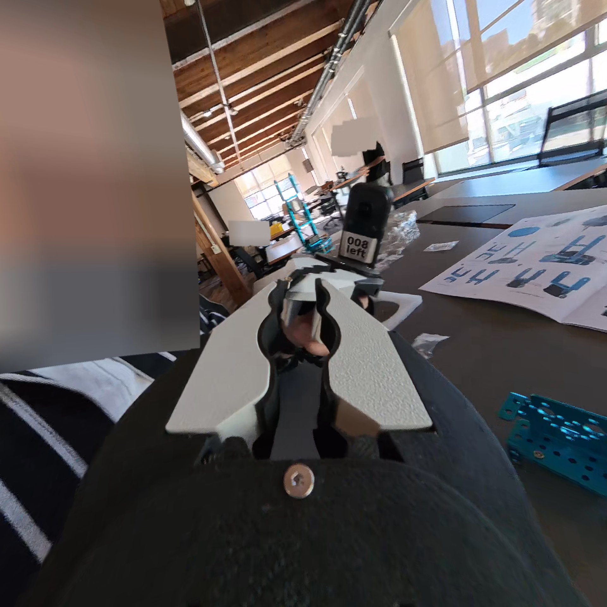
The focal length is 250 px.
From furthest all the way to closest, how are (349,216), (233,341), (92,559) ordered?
(349,216) → (233,341) → (92,559)

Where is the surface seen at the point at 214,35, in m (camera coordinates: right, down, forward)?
(-1.018, -3.058, 2.904)

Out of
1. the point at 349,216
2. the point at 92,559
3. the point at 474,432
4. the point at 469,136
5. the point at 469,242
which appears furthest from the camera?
the point at 469,136

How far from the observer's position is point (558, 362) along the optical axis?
0.24 meters

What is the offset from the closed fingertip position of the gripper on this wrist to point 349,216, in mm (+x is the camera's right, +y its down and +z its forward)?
(51, -82, 123)

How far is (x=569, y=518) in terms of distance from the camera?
0.518 ft

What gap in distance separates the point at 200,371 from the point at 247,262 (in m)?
3.41

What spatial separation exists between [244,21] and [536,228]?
13.424 feet

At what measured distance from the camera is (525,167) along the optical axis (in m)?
2.95

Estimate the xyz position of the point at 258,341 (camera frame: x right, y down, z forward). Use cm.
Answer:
(-1.6, 1.4, 9.0)

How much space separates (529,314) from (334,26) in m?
5.66

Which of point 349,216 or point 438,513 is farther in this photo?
point 349,216

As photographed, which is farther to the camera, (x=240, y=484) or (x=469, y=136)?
(x=469, y=136)

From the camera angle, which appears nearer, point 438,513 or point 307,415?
point 438,513

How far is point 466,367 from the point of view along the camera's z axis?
28.2 centimetres

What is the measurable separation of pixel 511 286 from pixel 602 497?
263 millimetres

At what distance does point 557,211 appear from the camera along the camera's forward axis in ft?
1.59

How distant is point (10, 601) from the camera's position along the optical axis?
12.6cm

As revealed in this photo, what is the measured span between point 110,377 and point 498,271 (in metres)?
0.52

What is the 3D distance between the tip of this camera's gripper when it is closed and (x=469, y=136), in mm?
5171

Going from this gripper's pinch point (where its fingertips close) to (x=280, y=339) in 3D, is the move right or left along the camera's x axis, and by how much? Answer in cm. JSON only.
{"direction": "left", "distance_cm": 2.2}

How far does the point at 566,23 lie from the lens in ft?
8.22

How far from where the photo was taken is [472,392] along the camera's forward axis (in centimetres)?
25.5

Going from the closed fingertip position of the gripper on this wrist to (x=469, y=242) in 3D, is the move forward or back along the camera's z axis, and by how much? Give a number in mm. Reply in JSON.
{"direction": "forward", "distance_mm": 378}

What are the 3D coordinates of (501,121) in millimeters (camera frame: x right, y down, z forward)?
(2728, -2510, 3507)

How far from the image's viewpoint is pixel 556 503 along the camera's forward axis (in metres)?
0.17

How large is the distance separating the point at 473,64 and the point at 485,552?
5.19 m
